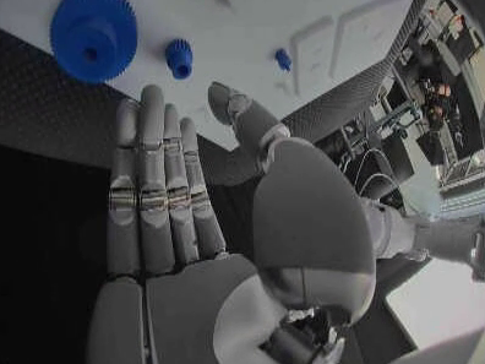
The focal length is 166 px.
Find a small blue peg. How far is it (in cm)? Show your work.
Pixel: (179, 57)
Edge pixels: (178, 39), (178, 78)
Size in the image = 78 − 39 = 39 px
Actual size ≈ 2.5 cm
Depth = focal length × actual size / size in the image = 166 × 2.5 / 39 = 10.6 cm
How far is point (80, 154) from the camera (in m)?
0.172
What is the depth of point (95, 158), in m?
0.195
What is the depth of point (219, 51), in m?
0.137
